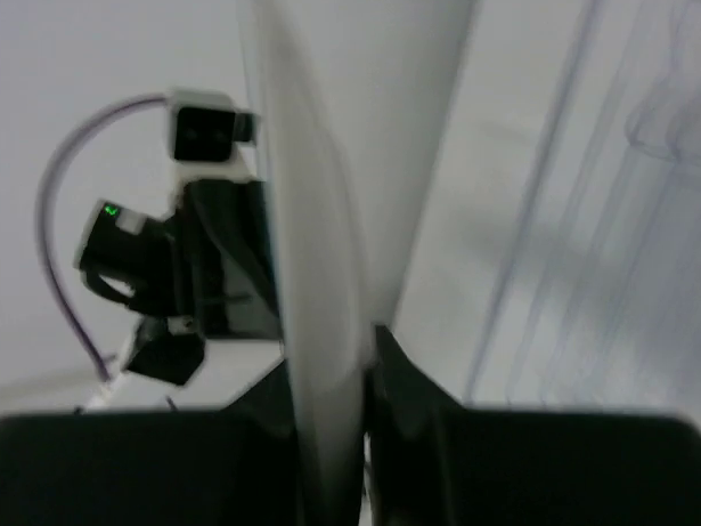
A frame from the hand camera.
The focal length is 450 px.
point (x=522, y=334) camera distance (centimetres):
46
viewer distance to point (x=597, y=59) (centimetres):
39
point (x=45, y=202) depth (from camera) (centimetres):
70
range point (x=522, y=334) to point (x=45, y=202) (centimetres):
72
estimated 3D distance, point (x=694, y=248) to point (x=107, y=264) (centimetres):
41
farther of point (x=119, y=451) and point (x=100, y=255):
point (x=100, y=255)
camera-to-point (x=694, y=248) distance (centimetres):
30
